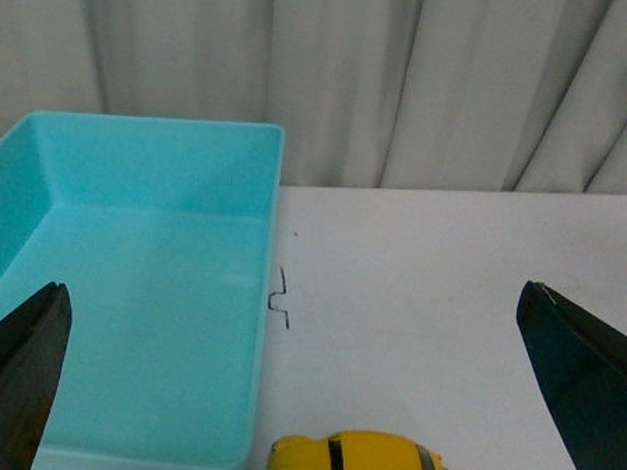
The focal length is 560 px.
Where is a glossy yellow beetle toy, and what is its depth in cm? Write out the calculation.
Location: (359, 465)
Opposite edges: (267, 463), (441, 463)
Span in pixels = 441 - 267 = 174 px
Actual span ≈ 9.9 cm
Distance from the camera = focal length × actual span / span in pixels = 560 × 9.9 / 174 = 31.9 cm
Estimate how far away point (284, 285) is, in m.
0.47
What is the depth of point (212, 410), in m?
0.37
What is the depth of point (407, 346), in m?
0.42
